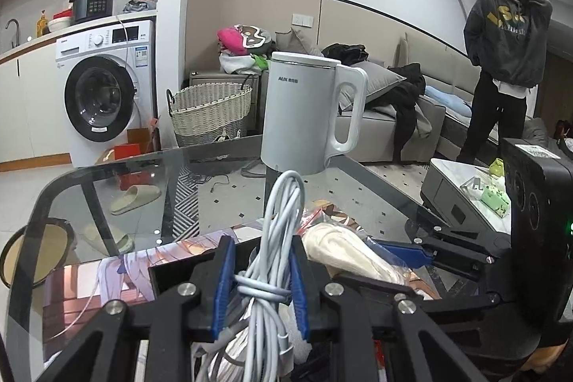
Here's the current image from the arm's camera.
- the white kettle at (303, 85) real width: 0.18 meters
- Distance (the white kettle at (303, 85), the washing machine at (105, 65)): 1.10 meters
